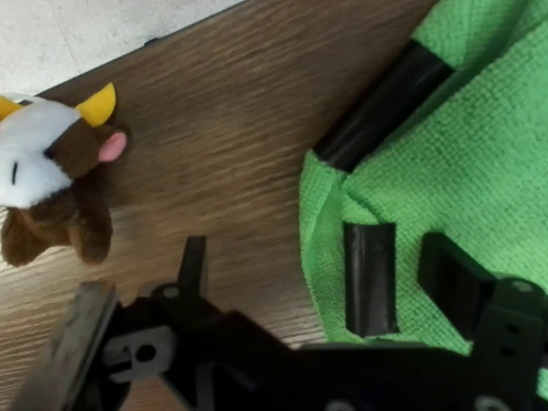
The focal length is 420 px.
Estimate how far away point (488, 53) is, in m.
0.136
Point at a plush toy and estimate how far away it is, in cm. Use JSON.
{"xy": [53, 138], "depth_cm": 15.0}
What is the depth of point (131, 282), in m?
0.203
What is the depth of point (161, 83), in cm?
16.1
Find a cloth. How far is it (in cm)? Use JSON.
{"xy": [490, 176], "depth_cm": 14.5}
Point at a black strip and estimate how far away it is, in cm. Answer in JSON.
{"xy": [419, 72], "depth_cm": 13.6}
